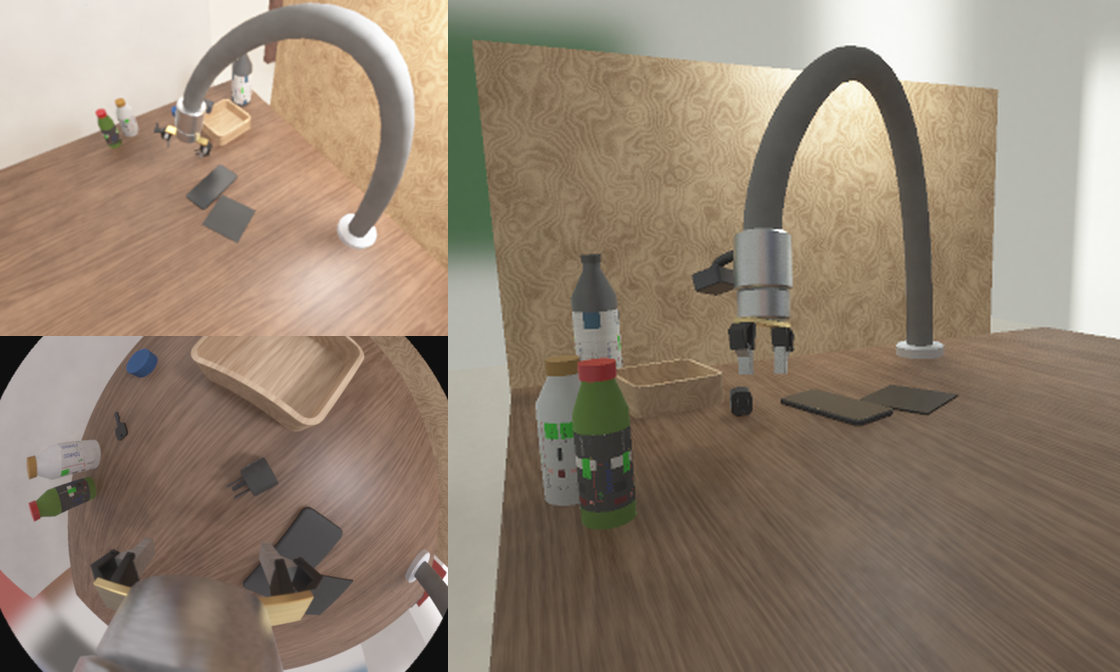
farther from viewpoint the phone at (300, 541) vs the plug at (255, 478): The phone.
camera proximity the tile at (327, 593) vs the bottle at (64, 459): The bottle.
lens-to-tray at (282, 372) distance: 11.2cm.
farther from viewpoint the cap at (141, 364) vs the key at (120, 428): The key.
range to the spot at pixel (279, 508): 16.5cm.
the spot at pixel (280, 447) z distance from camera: 14.4cm.
